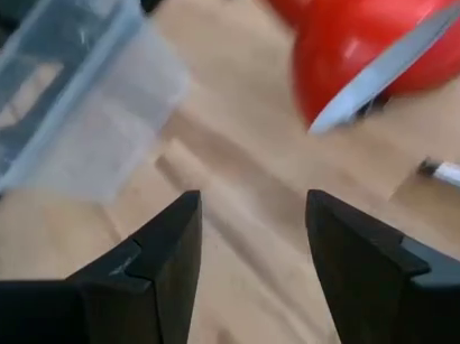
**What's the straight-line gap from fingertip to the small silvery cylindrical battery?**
26.2 cm.

